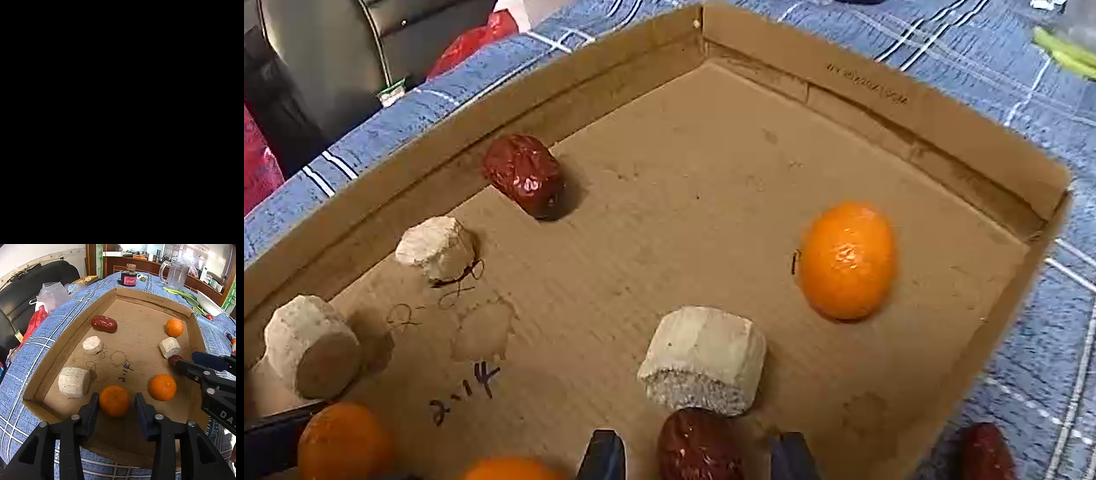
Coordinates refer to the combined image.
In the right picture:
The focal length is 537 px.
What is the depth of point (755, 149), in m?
0.228
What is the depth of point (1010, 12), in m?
0.334
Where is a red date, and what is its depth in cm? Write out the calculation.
Pixel: (702, 462)
Edges: (659, 472), (743, 462)
Size in the image = sqrt((743 - 659)^2 + (472 - 462)^2) = 85 px
Real size ≈ 2.2 cm
Depth = focal length * real size / size in the image = 537 * 2.2 / 85 = 13.9 cm
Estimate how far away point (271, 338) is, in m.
0.148
